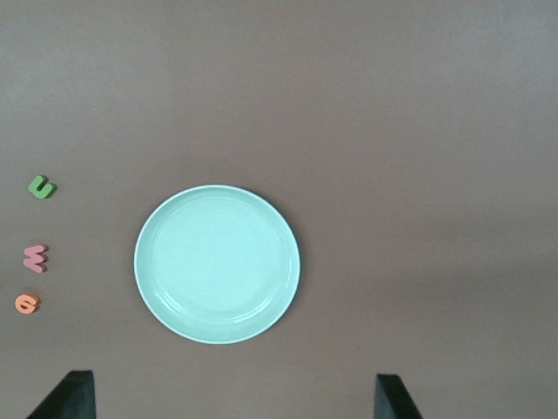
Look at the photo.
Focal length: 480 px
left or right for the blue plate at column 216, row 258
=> Left.
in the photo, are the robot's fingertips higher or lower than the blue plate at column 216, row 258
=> Lower.
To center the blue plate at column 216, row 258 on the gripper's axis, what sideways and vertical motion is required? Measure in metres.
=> 0.052 metres left / 0.047 metres down.
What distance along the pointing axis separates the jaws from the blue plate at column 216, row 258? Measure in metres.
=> 0.425 metres.
